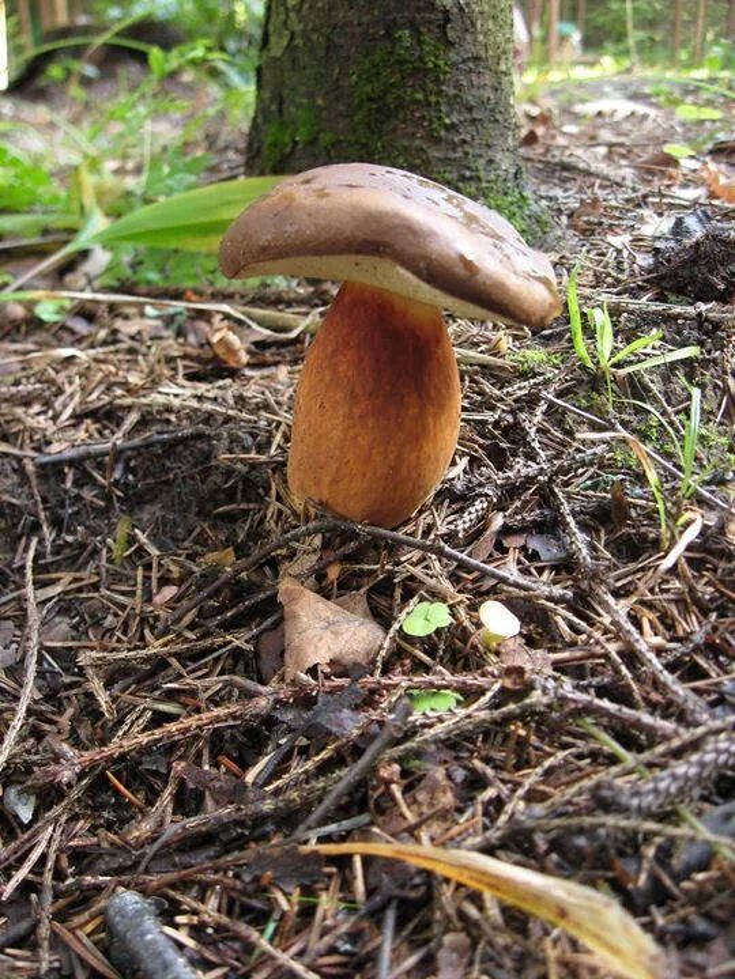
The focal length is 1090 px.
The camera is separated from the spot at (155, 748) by 32.3 cm.
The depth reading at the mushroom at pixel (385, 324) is 33.1 cm.
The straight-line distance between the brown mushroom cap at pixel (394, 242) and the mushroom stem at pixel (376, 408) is 6.6 cm.
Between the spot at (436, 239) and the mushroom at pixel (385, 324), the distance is 5.2 cm.
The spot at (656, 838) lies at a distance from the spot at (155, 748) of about 14.8 cm.
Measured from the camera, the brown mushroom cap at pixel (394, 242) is 28.1 cm away.
